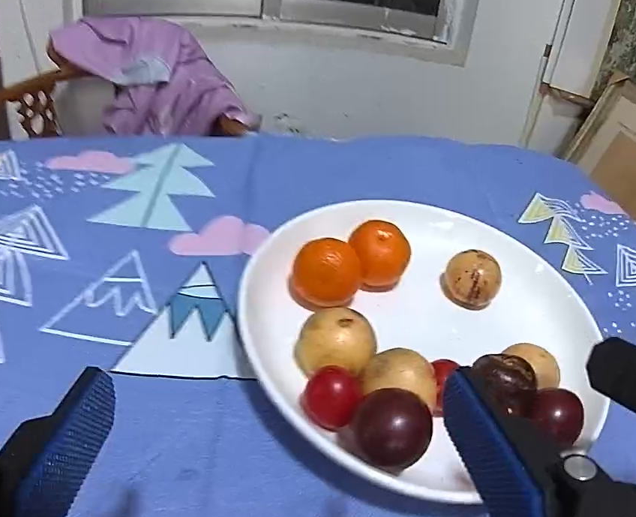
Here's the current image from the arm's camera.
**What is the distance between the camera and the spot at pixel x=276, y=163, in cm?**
46 centimetres

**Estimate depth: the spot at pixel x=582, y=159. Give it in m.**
1.33 metres

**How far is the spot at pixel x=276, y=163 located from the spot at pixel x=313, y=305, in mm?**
199 millimetres

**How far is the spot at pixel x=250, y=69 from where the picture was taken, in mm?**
1216 millimetres

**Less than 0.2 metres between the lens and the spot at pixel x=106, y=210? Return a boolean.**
False

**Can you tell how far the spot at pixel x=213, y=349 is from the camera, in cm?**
28 centimetres

